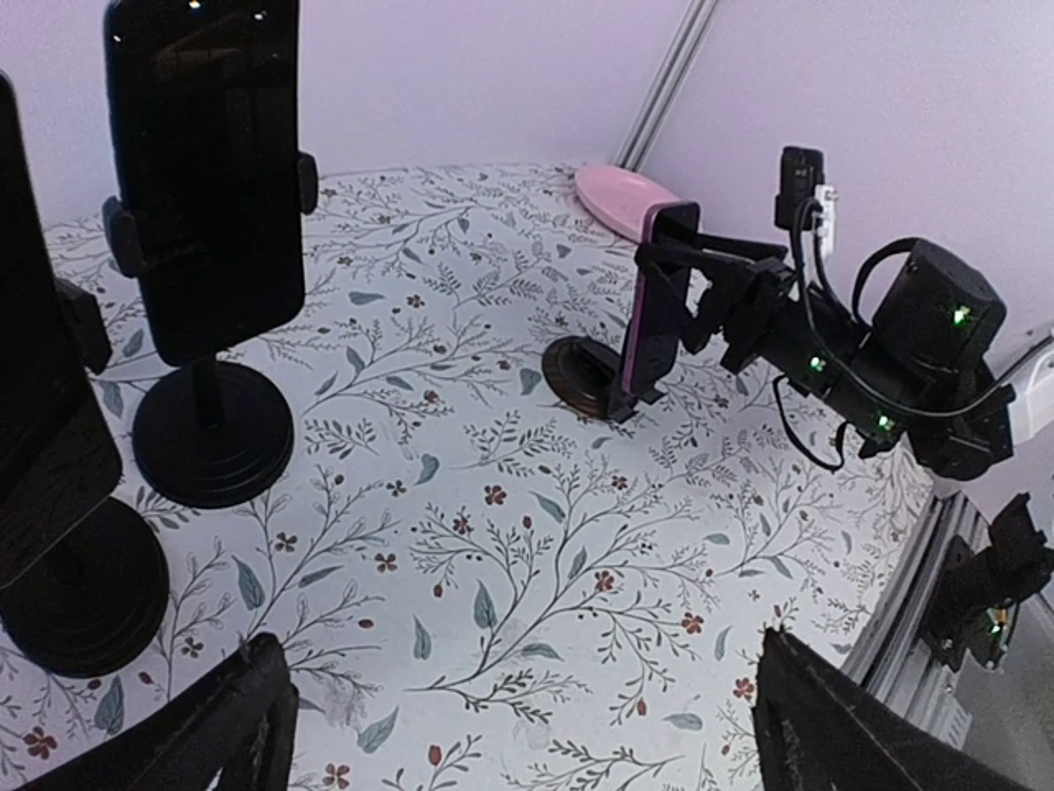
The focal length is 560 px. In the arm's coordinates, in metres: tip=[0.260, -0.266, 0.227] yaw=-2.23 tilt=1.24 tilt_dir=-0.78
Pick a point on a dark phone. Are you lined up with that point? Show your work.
Dark phone: at (200, 70)
Where the gripper would land if lowered vertically: (380, 766)
Gap right in the picture ≈ -0.125 m
Gap up in the picture ≈ 0.146 m
Picture right, in the arm's axes = (cos(yaw), sin(yaw)) = (cos(-2.23), sin(-2.23)) = (-0.612, -0.790)
Picture up, in the arm's axes = (-sin(yaw), cos(yaw)) = (0.790, -0.612)
Move = gap right × picture right + gap up × picture up = -0.125 × (-0.612, -0.790) + 0.146 × (0.790, -0.612) = (0.192, 0.009) m
New position = tip + move = (0.260, -0.266) + (0.192, 0.009) = (0.452, -0.257) m
Length of the move = √(0.192² + 0.009²) = 0.192 m
Lined up (within 0.02 m)? 0.192 ≥ 0.02, so no
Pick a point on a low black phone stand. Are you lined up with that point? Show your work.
Low black phone stand: at (214, 435)
Where the gripper would land if lowered vertically: (380, 766)
Gap right in the picture ≈ -0.134 m
Gap up in the picture ≈ 0.173 m
Picture right, in the arm's axes = (cos(yaw), sin(yaw)) = (cos(-2.23), sin(-2.23)) = (-0.612, -0.790)
Picture up, in the arm's axes = (-sin(yaw), cos(yaw)) = (0.790, -0.612)
Move = gap right × picture right + gap up × picture up = -0.134 × (-0.612, -0.790) + 0.173 × (0.790, -0.612) = (0.219, 0.000) m
New position = tip + move = (0.260, -0.266) + (0.219, 0.000) = (0.479, -0.266) m
Length of the move = √(0.219² + 0.000²) = 0.219 m
Lined up (within 0.02 m)? 0.219 ≥ 0.02, so no
